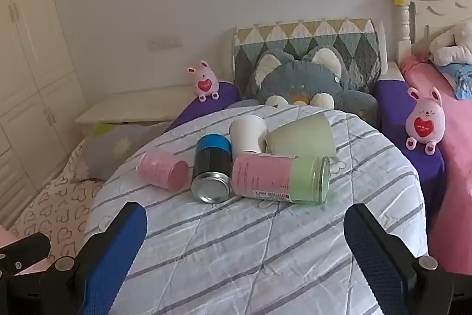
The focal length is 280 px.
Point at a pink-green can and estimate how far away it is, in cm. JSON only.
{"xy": [277, 178], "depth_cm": 36.7}
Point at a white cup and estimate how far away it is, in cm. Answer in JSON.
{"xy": [247, 131], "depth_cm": 47.5}
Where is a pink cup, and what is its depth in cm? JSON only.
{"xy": [159, 168], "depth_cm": 44.2}
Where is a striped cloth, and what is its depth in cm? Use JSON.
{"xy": [237, 293], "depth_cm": 27.7}
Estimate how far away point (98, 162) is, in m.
1.268
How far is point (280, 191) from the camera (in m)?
0.366
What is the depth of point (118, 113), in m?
1.550
